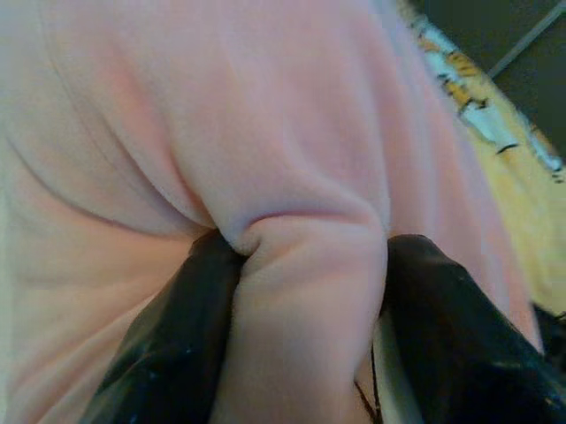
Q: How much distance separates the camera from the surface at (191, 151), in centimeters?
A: 7.9
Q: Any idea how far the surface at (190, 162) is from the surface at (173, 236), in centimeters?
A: 2.2
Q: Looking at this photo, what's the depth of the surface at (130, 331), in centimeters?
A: 6.8
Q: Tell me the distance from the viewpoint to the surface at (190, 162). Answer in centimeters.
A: 8.0
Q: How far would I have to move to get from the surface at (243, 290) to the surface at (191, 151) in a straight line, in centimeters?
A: 3.2
